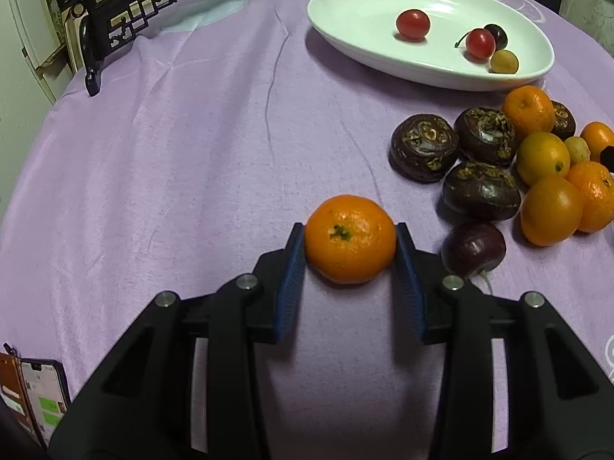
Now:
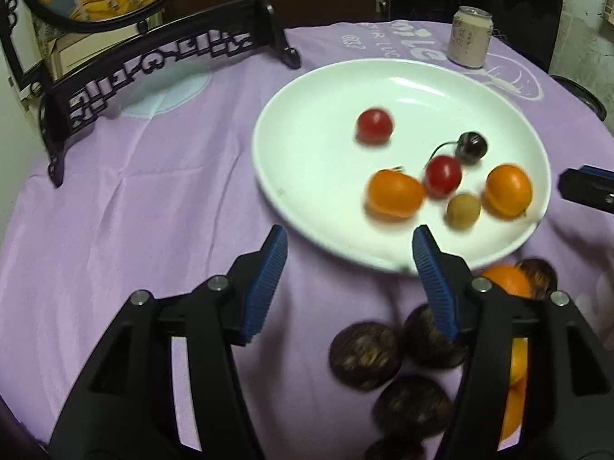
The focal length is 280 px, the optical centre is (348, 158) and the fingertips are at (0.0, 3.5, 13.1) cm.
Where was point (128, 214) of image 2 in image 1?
[180, 86]
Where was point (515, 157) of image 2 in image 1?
[528, 51]
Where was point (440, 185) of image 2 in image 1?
[479, 48]
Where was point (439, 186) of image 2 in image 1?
[479, 49]
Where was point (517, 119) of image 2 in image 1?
[528, 23]
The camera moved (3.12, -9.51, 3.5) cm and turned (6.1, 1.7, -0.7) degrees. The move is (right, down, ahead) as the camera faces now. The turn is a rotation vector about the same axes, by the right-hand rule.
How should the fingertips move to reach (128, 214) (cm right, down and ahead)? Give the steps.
Match in image 1: (180, 86)
Lens distortion: too large to triangulate
Depth by eye: about 18.5 cm
Right of the camera: about -19.3 cm
Down from the camera: about 4.9 cm
Offset = (right, down, depth) - fingertips = (-19.3, 4.9, 18.5) - (0.0, 3.5, 13.1) = (-19.3, 1.4, 5.4) cm
Is that point where the fingertips would close? no
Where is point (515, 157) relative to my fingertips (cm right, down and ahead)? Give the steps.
Match in image 1: (528, 51)
Lens distortion: too large to triangulate
Depth by eye: about 23.1 cm
Right of the camera: about 15.7 cm
Down from the camera: about 0.0 cm
Offset = (right, down, depth) - fingertips = (15.7, 0.0, 23.1) - (0.0, 3.5, 13.1) = (15.7, -3.5, 10.0) cm
Is that point where the fingertips would close? no
